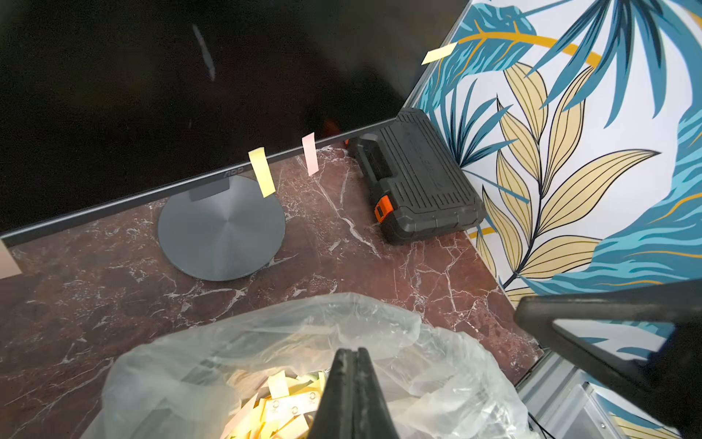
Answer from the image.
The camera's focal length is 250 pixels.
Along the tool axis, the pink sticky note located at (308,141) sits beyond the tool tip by 0.282 m.
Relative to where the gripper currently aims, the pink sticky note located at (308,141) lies 0.057 m to the left and 0.025 m up.
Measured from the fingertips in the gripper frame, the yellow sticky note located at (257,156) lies 0.113 m to the left, 0.017 m up and 0.236 m forward.
